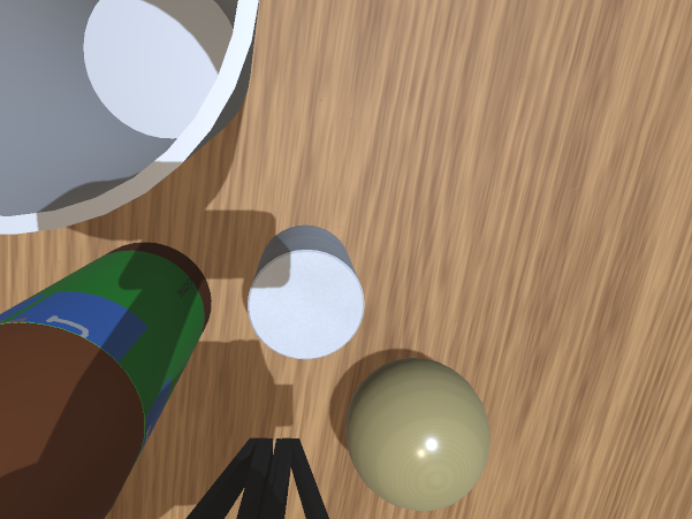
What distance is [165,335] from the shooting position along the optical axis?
0.433 feet

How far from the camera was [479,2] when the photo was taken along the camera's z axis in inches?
6.72

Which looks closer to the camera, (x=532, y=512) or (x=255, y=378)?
(x=255, y=378)

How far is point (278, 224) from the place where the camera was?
185 mm

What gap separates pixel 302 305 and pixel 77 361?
0.220 feet

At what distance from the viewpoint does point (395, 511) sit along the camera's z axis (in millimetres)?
226

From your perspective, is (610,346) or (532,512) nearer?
(610,346)

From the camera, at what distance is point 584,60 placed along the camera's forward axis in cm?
18.0

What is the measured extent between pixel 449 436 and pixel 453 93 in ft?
0.42

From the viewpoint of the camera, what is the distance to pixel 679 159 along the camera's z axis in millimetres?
194

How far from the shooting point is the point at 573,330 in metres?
0.21

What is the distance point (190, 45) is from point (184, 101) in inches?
0.77

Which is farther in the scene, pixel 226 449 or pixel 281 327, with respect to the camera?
pixel 226 449

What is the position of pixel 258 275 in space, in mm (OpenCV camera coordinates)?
(-28, 5, 143)

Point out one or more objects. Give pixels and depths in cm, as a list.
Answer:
- ball (418,434): 15.5 cm
- bottle (80,387): 9.1 cm
- cylinder (305,294): 14.6 cm
- cup (99,90): 16.2 cm

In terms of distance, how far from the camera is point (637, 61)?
182 mm

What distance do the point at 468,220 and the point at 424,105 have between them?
5.1 centimetres

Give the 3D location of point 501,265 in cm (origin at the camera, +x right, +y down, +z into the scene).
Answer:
(6.8, 0.2, 19.9)
